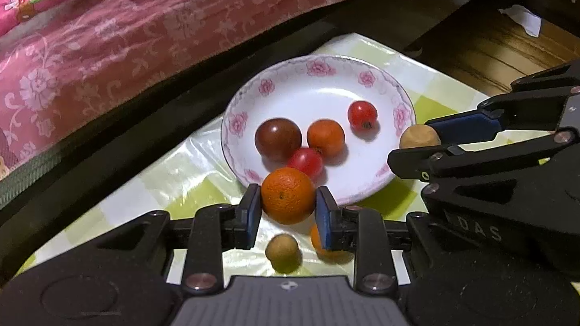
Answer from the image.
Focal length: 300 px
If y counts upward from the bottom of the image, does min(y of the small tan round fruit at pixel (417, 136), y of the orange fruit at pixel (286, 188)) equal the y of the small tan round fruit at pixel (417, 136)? No.
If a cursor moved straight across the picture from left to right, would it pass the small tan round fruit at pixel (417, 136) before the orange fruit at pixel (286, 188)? No.
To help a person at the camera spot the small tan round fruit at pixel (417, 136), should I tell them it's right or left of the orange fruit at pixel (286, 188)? Right.
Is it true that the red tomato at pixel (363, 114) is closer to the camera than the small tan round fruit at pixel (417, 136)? No.
